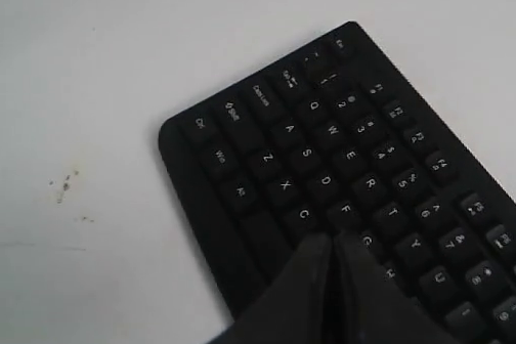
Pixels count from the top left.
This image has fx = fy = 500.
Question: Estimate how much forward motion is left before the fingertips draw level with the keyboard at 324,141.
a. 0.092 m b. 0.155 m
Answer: b. 0.155 m

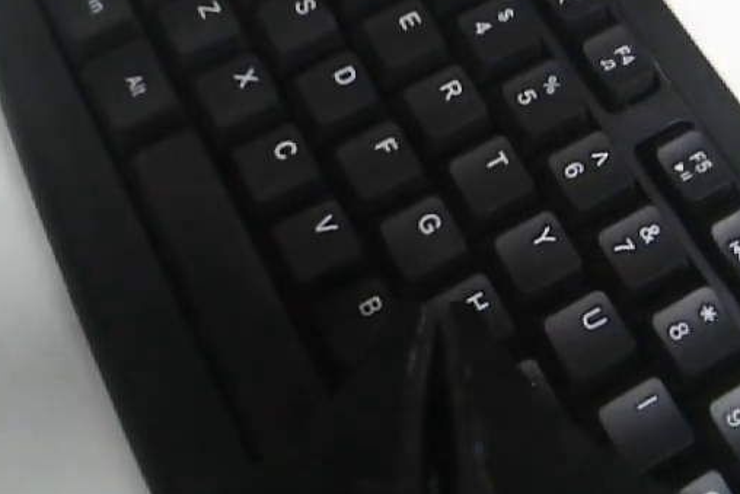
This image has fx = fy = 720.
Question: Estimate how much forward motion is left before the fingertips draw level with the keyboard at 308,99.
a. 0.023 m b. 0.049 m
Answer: b. 0.049 m

